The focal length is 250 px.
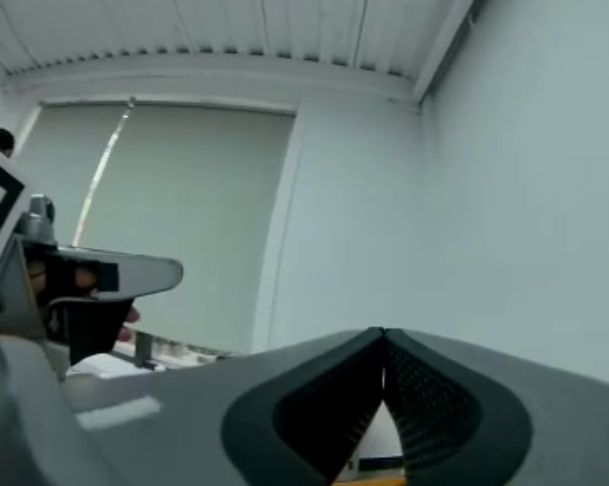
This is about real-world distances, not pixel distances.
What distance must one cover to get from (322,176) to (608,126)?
5.035 feet

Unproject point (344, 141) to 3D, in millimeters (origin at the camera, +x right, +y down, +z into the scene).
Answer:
(262, -727, 1720)

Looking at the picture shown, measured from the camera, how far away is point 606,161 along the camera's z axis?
31.1cm

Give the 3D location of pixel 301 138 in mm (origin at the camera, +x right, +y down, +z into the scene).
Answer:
(-51, -742, 1757)

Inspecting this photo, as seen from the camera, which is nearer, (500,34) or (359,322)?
(500,34)

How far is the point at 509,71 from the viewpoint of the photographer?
0.694 metres

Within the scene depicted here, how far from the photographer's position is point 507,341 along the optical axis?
705mm

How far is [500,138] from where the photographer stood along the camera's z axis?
791mm

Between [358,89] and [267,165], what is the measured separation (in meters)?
0.921

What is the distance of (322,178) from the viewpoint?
1676 millimetres

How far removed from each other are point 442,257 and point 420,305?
356 millimetres

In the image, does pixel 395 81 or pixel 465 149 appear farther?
pixel 395 81

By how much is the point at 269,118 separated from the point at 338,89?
602mm

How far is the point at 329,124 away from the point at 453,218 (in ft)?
3.723

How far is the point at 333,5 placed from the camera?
4.197 ft

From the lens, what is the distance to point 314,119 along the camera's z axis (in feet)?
5.836

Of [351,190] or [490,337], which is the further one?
[351,190]

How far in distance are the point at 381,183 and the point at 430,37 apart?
1144mm

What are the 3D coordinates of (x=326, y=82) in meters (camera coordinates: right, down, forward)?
(0.105, -1.241, 1.767)

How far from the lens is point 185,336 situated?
5.542ft

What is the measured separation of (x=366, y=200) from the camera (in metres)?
1.617
